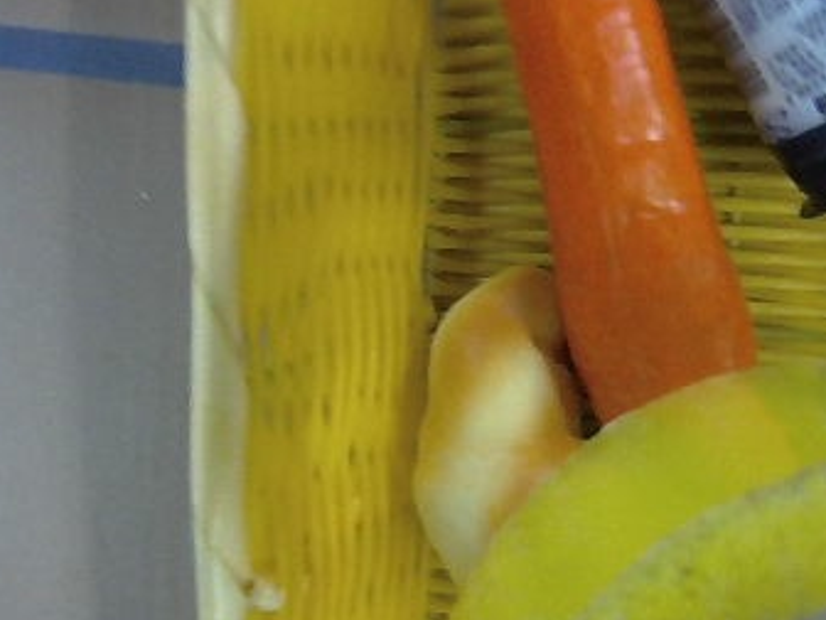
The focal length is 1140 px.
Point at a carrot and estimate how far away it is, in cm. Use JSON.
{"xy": [652, 306], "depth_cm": 22.2}
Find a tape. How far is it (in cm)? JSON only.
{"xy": [768, 508], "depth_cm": 11.2}
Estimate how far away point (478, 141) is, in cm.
25.7
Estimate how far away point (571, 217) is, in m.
0.223
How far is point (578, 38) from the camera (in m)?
0.210
